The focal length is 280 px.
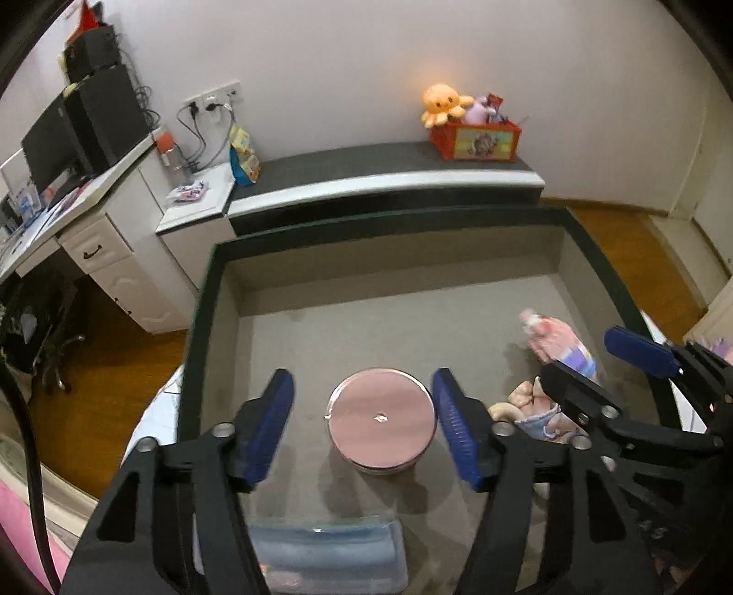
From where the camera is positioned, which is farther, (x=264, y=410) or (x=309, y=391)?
(x=309, y=391)

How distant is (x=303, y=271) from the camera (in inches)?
7.66

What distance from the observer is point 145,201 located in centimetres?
71.8

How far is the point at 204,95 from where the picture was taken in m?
0.726

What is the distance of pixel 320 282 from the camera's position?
20.2 centimetres

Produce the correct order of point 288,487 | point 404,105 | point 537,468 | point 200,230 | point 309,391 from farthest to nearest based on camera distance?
point 404,105 → point 200,230 → point 309,391 → point 288,487 → point 537,468

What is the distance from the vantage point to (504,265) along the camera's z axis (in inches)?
7.96

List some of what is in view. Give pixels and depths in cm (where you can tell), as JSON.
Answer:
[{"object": "round pink tin", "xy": [381, 414], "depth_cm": 10.6}, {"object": "black monitor", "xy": [51, 147]}, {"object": "clear plastic tub", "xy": [328, 556]}, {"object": "red toy box", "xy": [477, 140], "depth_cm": 83.9}, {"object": "orange plush octopus", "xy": [442, 104], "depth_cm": 76.3}, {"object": "long low cabinet", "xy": [390, 179], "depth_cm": 84.7}]

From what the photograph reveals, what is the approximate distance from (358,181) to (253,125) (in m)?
0.510

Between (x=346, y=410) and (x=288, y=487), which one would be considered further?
(x=288, y=487)

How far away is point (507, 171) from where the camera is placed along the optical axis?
0.860 meters

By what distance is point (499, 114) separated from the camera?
844mm

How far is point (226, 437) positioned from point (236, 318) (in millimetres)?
132

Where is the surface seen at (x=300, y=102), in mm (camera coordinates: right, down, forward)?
(-223, -746, 847)

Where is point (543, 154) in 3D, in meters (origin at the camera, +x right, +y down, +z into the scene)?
(0.939, -0.757, 1.074)

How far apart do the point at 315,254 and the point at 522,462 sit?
16.6 centimetres

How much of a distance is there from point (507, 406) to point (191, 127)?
49.45 inches

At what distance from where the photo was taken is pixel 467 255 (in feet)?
0.647
